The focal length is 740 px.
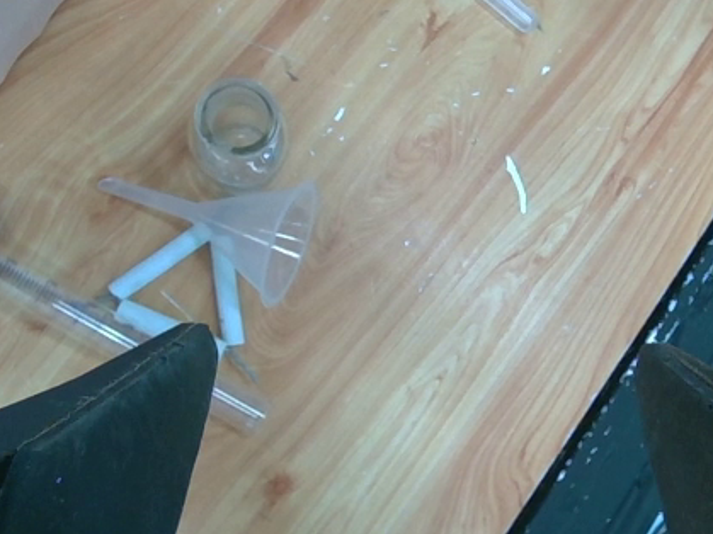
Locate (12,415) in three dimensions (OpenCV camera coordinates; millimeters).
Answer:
(-45, 19, 100)

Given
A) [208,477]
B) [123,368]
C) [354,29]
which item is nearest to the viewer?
[123,368]

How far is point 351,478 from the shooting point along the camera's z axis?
1.258 feet

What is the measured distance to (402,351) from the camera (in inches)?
15.49

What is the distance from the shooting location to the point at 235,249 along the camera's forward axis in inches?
14.29

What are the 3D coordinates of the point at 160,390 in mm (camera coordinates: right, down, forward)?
(-32, 20, 126)

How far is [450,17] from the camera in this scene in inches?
16.32

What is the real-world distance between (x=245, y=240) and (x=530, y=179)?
166 mm

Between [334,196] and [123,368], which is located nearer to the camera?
[123,368]

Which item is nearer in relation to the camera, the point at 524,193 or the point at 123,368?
the point at 123,368

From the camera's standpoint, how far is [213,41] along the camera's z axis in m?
0.393

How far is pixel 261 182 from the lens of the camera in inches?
14.04

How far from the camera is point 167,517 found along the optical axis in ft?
0.429

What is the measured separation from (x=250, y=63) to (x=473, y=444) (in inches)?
9.31

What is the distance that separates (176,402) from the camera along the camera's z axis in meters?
0.132

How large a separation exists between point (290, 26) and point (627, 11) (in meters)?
0.205

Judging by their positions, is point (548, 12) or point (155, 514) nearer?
point (155, 514)

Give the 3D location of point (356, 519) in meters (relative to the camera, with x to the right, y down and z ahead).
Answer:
(0.001, 0.130, 0.382)

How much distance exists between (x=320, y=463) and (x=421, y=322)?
90 millimetres

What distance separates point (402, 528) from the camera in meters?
0.385

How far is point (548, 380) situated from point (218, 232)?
0.196 meters

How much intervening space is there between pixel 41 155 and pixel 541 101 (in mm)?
269

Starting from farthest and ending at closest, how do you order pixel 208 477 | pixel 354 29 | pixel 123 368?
pixel 354 29
pixel 208 477
pixel 123 368
